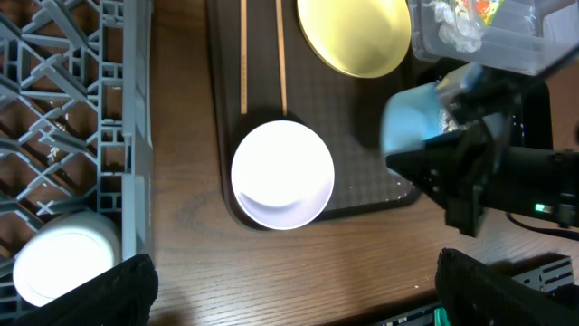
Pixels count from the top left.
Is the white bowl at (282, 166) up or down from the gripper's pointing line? The gripper should go down.
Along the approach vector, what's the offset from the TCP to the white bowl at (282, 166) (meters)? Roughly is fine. The white bowl at (282, 166) is 0.26 meters ahead.
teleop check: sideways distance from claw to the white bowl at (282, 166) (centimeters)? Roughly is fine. I'd say 1 centimeter to the left.
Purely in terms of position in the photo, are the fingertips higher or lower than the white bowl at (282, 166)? The fingertips are lower in the photo.
